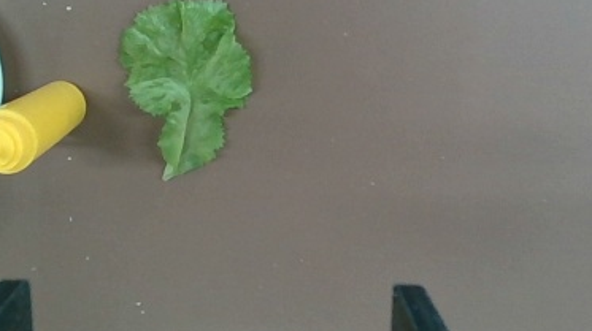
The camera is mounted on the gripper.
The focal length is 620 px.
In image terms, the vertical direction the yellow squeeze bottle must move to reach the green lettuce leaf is up.
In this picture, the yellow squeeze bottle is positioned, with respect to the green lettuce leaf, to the left.
